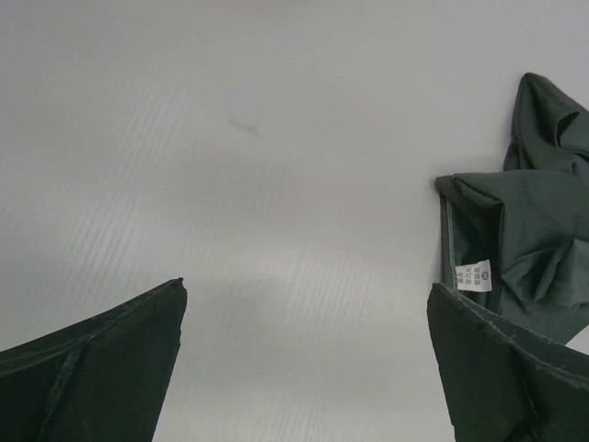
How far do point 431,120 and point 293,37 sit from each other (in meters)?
0.138

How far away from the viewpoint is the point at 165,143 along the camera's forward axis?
0.948ft

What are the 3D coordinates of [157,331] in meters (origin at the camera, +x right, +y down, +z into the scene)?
(-0.041, 0.033, 0.123)

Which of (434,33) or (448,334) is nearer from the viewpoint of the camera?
(448,334)

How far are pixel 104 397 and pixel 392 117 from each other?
11.89 inches

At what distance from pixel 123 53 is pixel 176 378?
8.99 inches

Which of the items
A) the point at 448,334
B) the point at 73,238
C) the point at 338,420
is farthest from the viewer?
the point at 338,420

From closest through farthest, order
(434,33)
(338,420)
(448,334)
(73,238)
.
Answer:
1. (448,334)
2. (73,238)
3. (338,420)
4. (434,33)

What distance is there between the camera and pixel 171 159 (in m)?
0.288

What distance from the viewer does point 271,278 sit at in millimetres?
295

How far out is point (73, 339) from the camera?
92 millimetres

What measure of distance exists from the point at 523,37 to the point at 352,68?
0.659 feet

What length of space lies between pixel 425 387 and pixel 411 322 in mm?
54

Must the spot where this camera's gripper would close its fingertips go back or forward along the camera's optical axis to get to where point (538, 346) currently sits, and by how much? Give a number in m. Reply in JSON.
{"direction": "back", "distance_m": 0.066}

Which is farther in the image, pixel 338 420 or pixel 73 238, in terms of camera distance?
pixel 338 420

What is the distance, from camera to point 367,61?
1.101 ft

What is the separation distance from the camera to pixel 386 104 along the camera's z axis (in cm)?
33.5

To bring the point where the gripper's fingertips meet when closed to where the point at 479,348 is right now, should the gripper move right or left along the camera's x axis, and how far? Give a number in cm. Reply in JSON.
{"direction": "right", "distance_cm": 4.1}

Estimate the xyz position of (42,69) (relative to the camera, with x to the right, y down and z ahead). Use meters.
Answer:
(-0.166, -0.100, 0.276)

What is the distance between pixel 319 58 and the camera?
32.5cm

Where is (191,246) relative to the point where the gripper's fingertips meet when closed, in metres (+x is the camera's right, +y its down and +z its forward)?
(-0.076, -0.008, 0.137)

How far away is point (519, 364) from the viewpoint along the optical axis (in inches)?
2.96

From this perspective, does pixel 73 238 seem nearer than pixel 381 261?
Yes

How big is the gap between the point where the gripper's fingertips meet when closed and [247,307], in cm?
15.1

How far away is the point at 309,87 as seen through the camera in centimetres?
32.0

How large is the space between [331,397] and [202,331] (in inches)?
4.31

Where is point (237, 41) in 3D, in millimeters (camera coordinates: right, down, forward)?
(-43, -138, 310)
